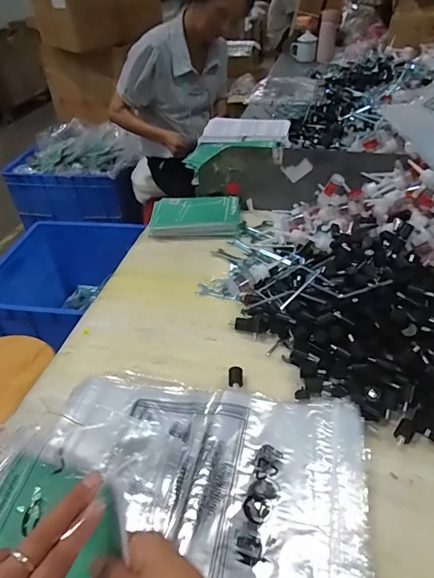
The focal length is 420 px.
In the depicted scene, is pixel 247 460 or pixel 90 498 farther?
pixel 247 460

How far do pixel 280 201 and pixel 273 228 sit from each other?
10.5cm

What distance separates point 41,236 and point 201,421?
129.6 centimetres

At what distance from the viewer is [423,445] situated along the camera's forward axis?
1.588ft

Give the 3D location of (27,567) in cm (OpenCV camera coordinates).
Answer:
(-11.9, 17.5, 26.2)

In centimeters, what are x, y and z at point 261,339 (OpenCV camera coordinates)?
(6.7, 7.5, 62.0)

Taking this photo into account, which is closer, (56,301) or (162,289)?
(162,289)

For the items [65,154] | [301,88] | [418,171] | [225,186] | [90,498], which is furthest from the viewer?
[65,154]

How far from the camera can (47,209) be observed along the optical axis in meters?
2.08

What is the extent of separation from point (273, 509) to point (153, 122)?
139.8 cm

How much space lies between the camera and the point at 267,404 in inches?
20.42

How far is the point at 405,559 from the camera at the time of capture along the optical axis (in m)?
0.42

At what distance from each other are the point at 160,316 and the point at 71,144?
1766 mm

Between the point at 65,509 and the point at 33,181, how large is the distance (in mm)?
1961

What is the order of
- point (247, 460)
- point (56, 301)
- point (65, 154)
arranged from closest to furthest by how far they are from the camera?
point (247, 460) → point (56, 301) → point (65, 154)

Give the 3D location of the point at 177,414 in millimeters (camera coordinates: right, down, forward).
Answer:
(-50, 157, 526)

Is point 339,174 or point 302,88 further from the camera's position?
point 302,88

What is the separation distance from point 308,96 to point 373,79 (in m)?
0.21

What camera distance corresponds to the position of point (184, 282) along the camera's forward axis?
75.8 cm

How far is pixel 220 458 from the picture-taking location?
1.536 feet

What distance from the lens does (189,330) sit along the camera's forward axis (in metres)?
0.65

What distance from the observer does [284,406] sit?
1.690ft

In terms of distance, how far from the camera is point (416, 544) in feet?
1.38
